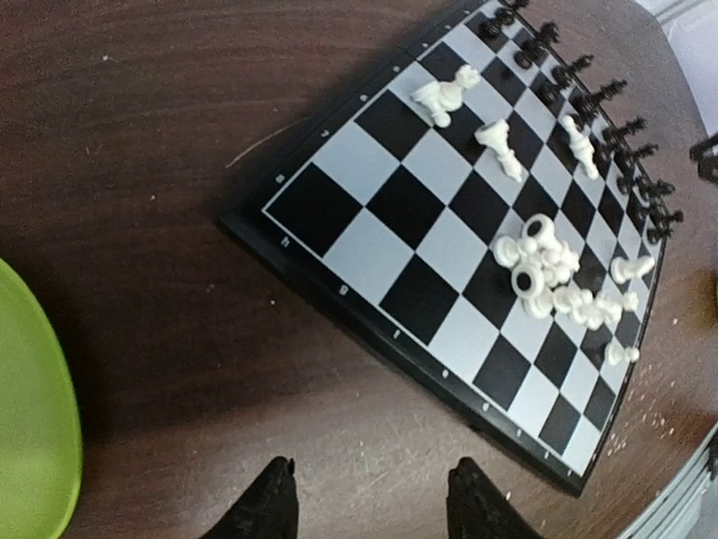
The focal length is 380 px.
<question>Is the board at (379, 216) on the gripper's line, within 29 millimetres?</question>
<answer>Nope.</answer>
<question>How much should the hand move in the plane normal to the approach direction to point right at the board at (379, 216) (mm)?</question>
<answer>In gripper coordinates, pointing the fingers straight at the board at (379, 216) calls for a shift of 2 millimetres to the right and 43 millimetres up.</answer>
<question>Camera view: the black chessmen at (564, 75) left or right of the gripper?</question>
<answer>Relative to the gripper, the black chessmen at (564, 75) is on the right.</answer>
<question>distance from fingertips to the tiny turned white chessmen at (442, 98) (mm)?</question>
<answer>From the fingertips, the distance to the tiny turned white chessmen at (442, 98) comes to 181 millimetres.</answer>
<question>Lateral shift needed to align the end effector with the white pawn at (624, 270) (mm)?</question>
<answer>The left/right displacement of the white pawn at (624, 270) relative to the tool tip is 178 millimetres to the right.</answer>
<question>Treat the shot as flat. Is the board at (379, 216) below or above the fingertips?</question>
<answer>The board at (379, 216) appears above the fingertips in the shot.</answer>
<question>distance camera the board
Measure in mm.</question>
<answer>From where the picture was taken, the board is about 171 millimetres away.</answer>
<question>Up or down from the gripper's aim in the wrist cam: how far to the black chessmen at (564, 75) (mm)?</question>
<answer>From the hand camera's perspective, the black chessmen at (564, 75) is offset from the gripper centerline by 133 millimetres up.</answer>
